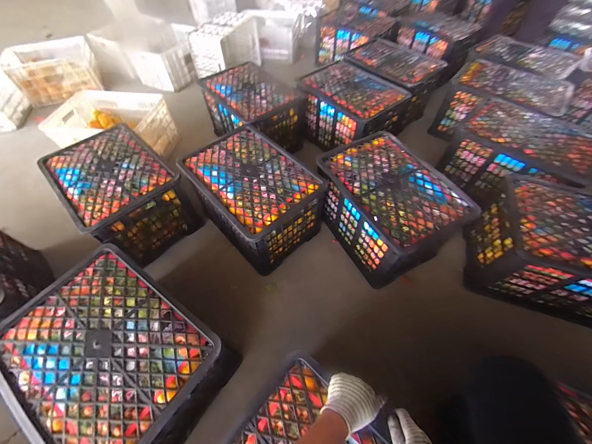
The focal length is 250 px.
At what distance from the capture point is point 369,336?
0.966 m

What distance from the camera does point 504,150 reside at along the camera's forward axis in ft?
3.366

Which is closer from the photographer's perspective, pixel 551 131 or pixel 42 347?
pixel 42 347

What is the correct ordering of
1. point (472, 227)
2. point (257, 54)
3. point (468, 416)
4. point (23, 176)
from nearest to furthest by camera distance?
point (468, 416), point (472, 227), point (23, 176), point (257, 54)

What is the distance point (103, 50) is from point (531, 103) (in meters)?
2.733

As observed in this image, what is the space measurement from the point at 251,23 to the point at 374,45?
0.950 metres

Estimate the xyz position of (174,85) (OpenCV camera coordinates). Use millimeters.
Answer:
(-899, -1017, 1849)

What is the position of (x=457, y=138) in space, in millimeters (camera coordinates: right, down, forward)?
(723, -375, 1116)

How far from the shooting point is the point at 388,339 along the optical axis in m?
0.931

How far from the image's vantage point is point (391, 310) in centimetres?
93.5

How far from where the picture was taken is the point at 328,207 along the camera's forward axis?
1.089m

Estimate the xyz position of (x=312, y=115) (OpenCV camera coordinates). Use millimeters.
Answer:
(89, -588, 1377)

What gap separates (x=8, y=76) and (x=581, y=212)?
3.006 m

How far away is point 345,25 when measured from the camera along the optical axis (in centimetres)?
179.9

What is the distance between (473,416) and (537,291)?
45.8 centimetres

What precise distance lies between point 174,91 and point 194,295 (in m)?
1.643

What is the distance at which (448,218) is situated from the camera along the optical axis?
816 millimetres

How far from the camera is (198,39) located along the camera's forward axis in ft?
5.270

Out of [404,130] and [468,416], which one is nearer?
[468,416]

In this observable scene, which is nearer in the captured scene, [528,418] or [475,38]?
[528,418]

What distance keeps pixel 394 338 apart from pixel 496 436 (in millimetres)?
343

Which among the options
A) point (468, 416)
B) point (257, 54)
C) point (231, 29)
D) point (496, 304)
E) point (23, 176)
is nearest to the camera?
point (468, 416)

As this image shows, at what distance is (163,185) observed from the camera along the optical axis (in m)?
0.909
